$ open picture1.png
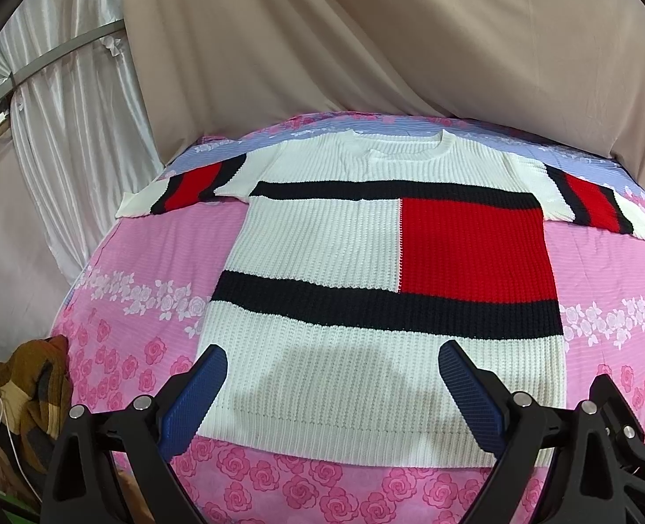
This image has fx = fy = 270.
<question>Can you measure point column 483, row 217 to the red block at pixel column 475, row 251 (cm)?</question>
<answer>7.0</answer>
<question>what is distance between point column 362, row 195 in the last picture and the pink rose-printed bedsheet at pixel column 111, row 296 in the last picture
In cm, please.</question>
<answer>45.2</answer>
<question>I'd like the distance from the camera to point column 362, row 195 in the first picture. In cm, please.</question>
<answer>38.5</answer>
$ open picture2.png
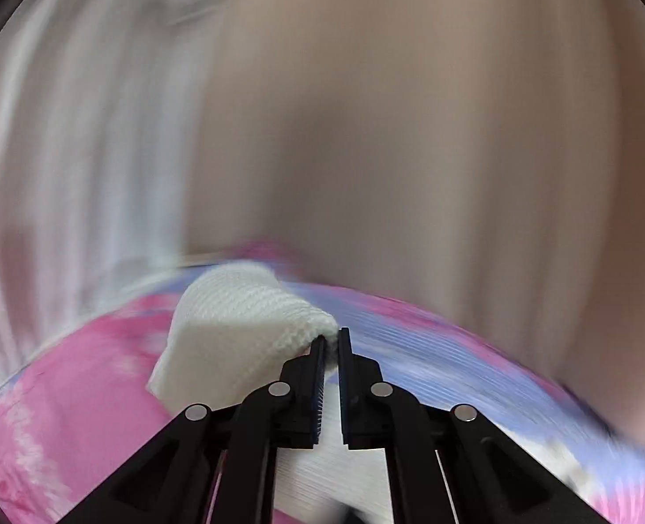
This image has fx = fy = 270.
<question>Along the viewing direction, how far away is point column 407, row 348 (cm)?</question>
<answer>35.9</answer>
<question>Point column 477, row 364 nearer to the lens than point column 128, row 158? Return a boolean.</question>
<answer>false</answer>
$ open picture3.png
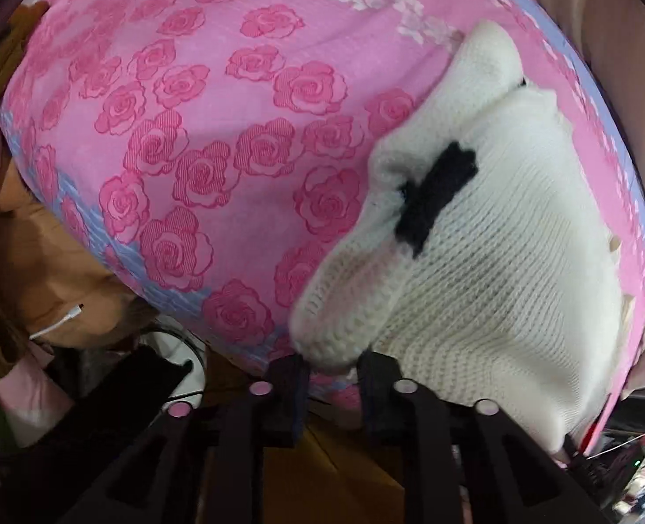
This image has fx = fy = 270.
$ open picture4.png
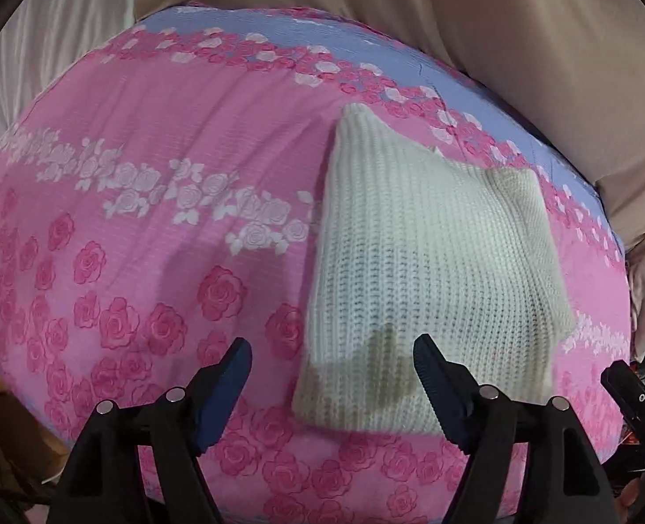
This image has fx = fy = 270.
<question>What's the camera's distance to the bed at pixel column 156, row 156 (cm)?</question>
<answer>20.5</answer>
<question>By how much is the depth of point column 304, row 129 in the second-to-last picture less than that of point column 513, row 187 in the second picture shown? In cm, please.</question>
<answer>14.2</answer>
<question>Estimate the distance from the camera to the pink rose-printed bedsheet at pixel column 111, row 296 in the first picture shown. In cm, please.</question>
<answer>36.1</answer>
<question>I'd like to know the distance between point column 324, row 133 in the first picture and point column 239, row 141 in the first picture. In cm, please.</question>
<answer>25.2</answer>
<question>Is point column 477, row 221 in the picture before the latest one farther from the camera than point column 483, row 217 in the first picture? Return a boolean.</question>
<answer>false</answer>
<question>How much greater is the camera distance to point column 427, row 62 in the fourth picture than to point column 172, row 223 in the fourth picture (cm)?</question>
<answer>24.0</answer>
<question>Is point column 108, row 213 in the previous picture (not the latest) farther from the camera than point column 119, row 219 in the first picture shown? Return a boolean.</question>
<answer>false</answer>
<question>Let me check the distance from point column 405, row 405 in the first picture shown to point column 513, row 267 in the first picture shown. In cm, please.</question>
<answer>21.0</answer>
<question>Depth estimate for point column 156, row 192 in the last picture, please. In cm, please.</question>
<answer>19.4</answer>
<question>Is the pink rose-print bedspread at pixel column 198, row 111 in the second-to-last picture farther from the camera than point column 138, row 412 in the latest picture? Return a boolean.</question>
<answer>true</answer>
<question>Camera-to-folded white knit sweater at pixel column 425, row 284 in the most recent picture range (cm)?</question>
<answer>15.7</answer>
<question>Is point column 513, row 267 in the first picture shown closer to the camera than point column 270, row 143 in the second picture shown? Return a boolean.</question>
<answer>true</answer>
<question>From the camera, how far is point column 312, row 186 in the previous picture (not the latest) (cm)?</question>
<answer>12.5</answer>
